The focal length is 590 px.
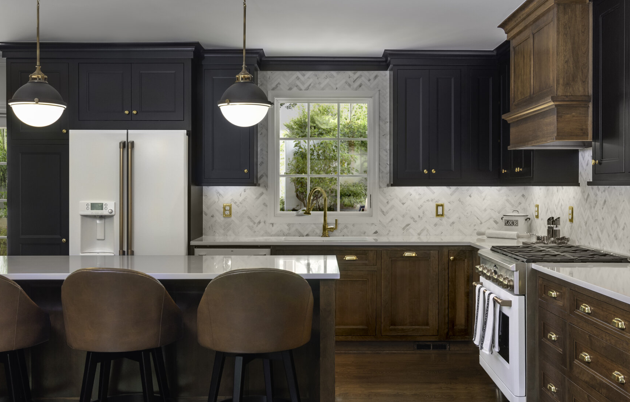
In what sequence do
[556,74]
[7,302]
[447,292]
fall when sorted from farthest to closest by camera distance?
[447,292]
[556,74]
[7,302]

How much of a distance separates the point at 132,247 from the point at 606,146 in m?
3.50

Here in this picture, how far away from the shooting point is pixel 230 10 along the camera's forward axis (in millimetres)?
4006

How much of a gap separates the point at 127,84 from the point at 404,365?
318cm

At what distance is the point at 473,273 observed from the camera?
4.80 m

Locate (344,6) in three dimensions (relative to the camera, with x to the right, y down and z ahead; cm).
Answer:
(20, -129, 391)

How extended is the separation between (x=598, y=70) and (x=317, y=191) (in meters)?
2.77

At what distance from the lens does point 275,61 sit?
5399 millimetres

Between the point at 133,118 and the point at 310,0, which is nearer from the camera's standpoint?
the point at 310,0

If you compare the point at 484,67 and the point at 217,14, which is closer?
the point at 217,14

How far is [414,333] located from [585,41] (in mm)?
2619

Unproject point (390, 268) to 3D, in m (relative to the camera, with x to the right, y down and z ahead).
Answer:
(0.62, 0.56, 4.88)

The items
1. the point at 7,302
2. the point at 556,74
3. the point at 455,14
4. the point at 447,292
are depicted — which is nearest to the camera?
the point at 7,302

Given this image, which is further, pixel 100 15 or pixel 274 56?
pixel 274 56

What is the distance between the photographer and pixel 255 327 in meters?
2.62

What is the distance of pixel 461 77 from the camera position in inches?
202

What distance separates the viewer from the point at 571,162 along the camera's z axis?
4.16 metres

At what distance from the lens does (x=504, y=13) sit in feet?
13.3

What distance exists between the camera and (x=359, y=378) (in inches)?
161

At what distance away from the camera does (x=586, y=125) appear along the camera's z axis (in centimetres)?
338

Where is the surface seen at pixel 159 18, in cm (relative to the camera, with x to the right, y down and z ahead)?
(-110, -129, 423)

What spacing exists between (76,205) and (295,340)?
2833 mm

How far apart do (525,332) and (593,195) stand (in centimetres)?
128
